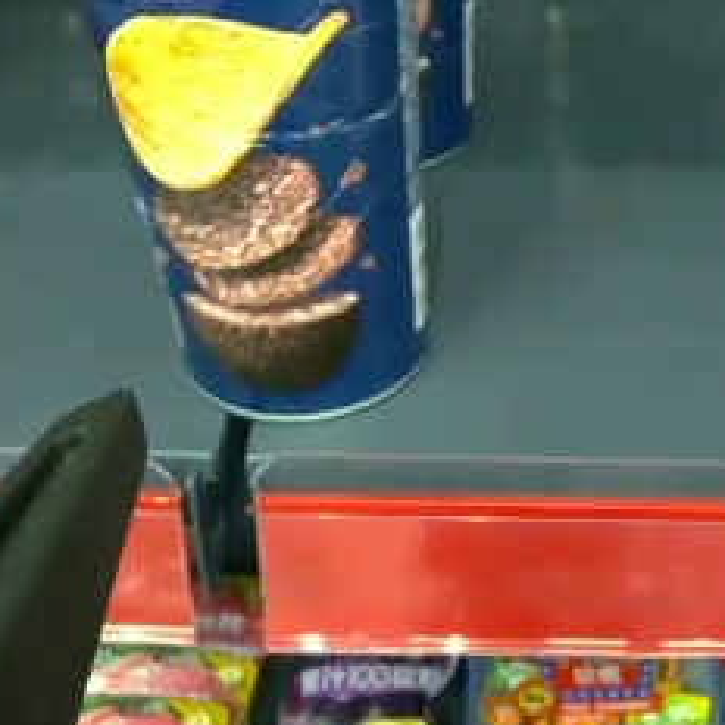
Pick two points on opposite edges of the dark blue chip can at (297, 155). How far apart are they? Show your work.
True size ≈ 6.2 cm
Edges: (133, 160), (424, 152)
Size in the image = √((424 - 133)² + (160 - 152)²) = 291 px
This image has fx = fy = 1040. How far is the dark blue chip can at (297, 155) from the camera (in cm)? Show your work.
Depth = focal length × true size / size in the image = 1040 × 6.2 / 291 = 22.2 cm
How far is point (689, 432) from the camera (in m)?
0.256
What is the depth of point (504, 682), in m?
0.653
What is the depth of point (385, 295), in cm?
24.4
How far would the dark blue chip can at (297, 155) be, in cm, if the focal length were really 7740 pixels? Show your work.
Depth = focal length × true size / size in the image = 7740 × 6.2 / 291 = 164.9 cm
